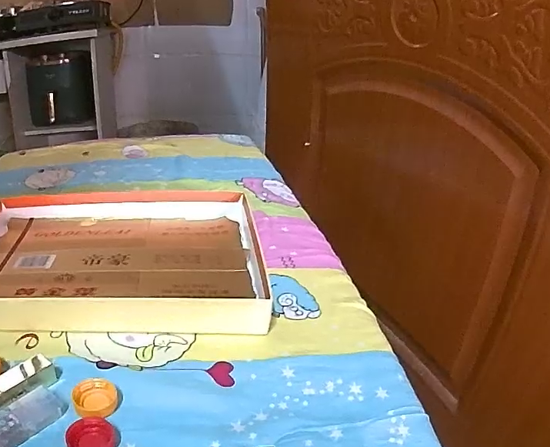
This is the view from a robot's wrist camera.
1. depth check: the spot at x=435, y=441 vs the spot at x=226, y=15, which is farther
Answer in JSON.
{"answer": "spot at x=226, y=15"}
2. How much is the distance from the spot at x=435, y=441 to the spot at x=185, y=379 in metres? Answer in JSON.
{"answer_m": 0.186}
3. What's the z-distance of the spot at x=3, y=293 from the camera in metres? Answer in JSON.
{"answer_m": 0.369}
